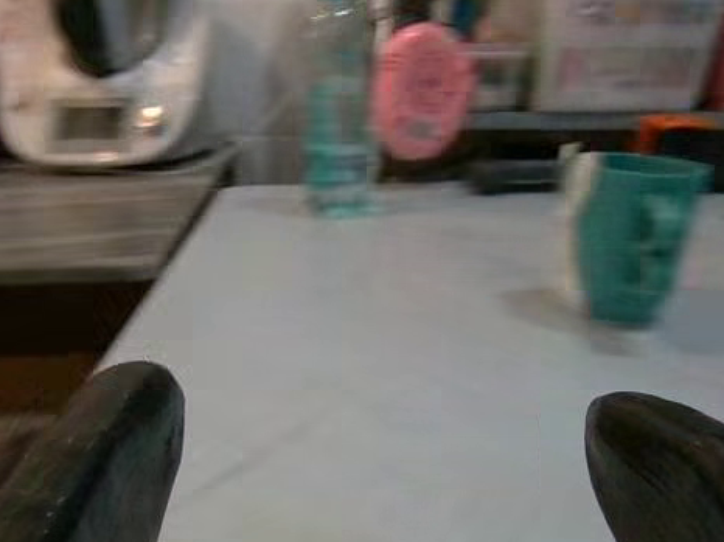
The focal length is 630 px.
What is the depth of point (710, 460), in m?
0.073
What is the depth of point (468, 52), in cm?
77.1
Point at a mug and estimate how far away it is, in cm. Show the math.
Pixel: (630, 202)
Edges: (570, 232), (684, 245)
Size in pixels = sqrt((684 - 570)^2 + (245 - 232)^2) = 115 px
Real size: about 6.2 cm
Distance = focal length * real size / size in pixels = 630 * 6.2 / 115 = 34.0 cm
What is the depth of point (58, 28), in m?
0.818
